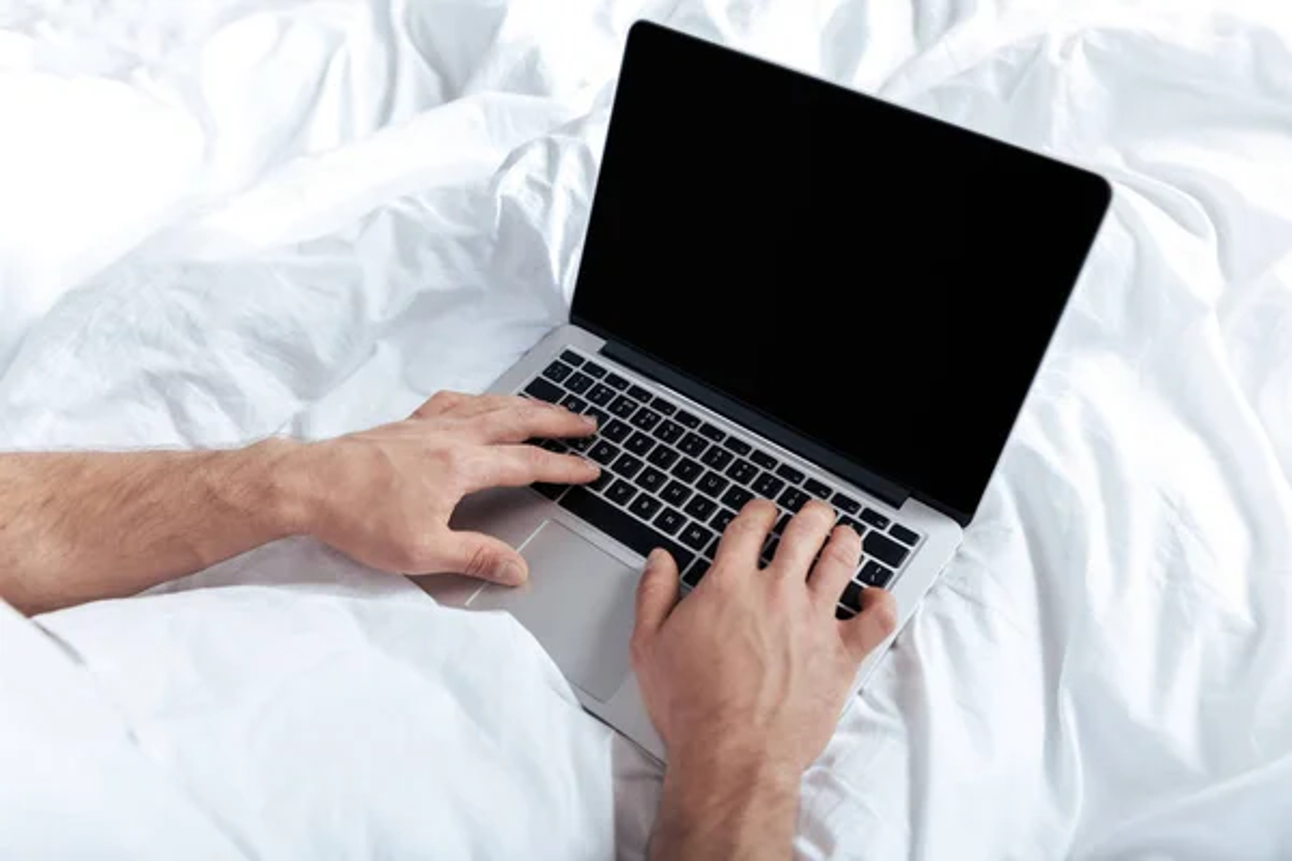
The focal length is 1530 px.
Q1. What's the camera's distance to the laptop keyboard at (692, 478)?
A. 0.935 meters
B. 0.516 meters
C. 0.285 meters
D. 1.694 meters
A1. A.

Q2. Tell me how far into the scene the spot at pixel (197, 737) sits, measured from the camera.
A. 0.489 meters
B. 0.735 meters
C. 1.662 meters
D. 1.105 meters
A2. B.

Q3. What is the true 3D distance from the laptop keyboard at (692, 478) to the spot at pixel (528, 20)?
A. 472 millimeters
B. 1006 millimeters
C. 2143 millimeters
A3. A.

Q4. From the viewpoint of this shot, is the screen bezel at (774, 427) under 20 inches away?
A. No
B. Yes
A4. A.

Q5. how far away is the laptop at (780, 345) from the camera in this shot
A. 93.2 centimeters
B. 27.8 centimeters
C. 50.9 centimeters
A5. A.

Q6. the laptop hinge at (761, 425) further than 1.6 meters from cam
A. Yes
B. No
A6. B.

